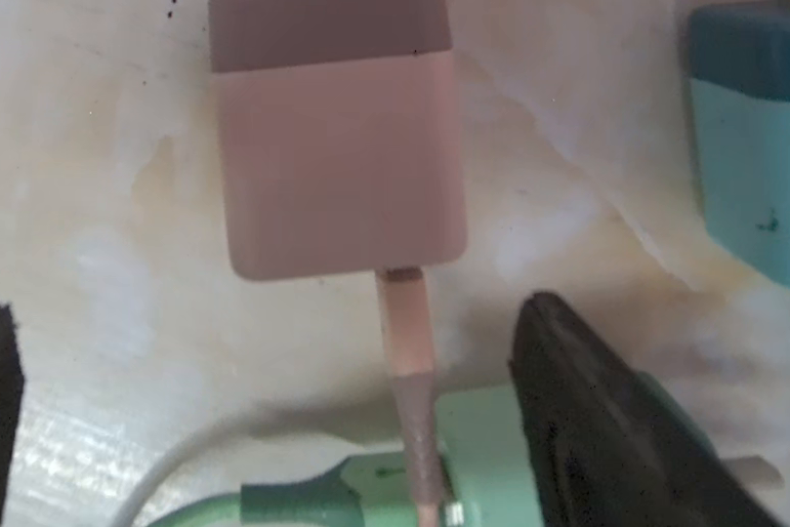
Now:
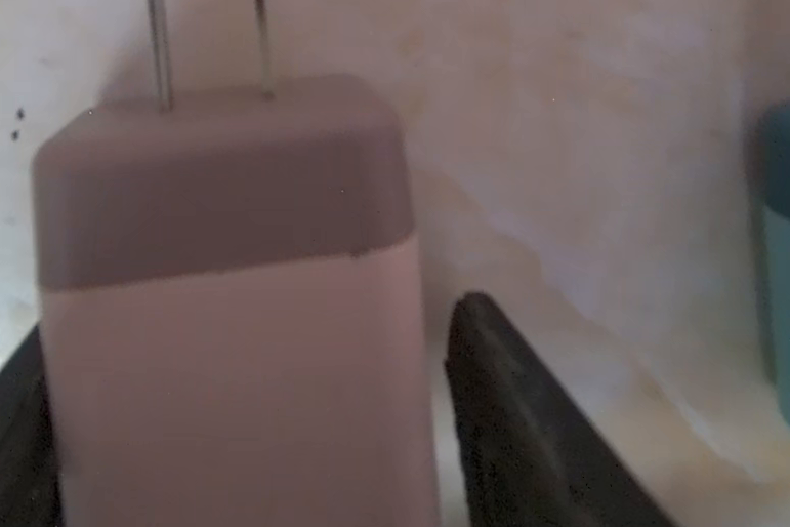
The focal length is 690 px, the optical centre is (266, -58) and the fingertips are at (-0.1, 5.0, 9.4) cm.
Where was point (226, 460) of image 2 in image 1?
[331, 183]
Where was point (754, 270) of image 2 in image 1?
[686, 129]
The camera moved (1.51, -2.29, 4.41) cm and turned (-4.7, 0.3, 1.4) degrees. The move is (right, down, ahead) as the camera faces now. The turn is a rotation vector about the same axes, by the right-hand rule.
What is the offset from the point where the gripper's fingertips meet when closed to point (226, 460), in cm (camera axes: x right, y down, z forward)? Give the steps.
In image 1: (331, 183)
Lens distortion: small
Corrected for the turn = (331, 183) rotated by (4.7, -0.3, -1.4) degrees = (331, 119)
Disparity in y = 119 − 460 = -341 px
Pixels from centre = 119 − (-58) = 177 px
Depth = (focal length × move down − pixels from centre × move ahead) / disparity = (690 × (-2.29) − 177 × 4.41) / (-341) = (-1580.1 − 780.57) / (-341) = -2360.67 / (-341) = 6.9 cm
Right of the camera ≈ -0.4 cm
Down from the camera ≈ 4.9 cm
From the fingertips = (right, down, depth) − fingertips = (-0.4, 4.9, 6.9) − (-0.1, 5.0, 9.4) = (-0.3, -0.1, -2.5) cm
Would closing now pinch that exact spot? maybe
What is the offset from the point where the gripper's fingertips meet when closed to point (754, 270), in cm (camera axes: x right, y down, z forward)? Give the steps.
In image 1: (686, 129)
Lens distortion: small
Corrected for the turn = (686, 129) rotated by (4.7, -0.3, -1.4) degrees = (677, 59)
Disparity in y = 59 − 270 = -211 px
Pixels from centre = 59 − (-58) = 117 px
Depth = (focal length × move down − pixels from centre × move ahead) / disparity = (690 × (-2.29) − 117 × 4.41) / (-211) = (-1580.1 − 515.97) / (-211) = -2096.07 / (-211) = 9.9 cm
Right of the camera ≈ 7.1 cm
Down from the camera ≈ 4.4 cm
From the fingertips = (right, down, depth) − fingertips = (7.1, 4.4, 9.9) − (-0.1, 5.0, 9.4) = (7.2, -0.6, 0.5) cm
Would closing now pinch that exact spot? no
